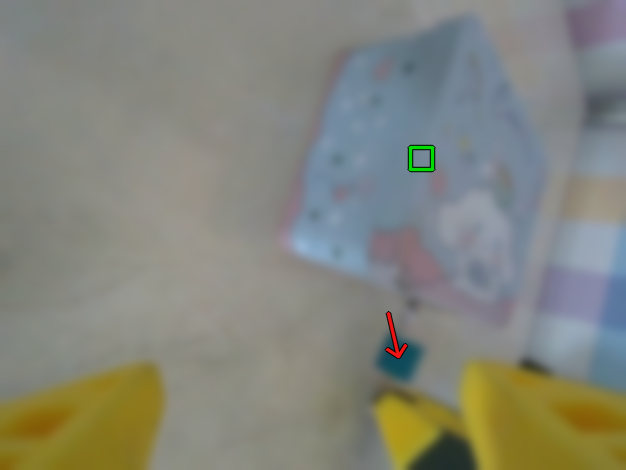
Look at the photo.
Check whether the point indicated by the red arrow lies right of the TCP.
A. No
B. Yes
B.
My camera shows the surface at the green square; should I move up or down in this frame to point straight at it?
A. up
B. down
A.
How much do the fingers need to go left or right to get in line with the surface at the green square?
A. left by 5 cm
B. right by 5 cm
B.
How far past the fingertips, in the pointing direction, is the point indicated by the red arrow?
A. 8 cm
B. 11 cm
B.
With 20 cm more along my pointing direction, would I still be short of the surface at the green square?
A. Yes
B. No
B.
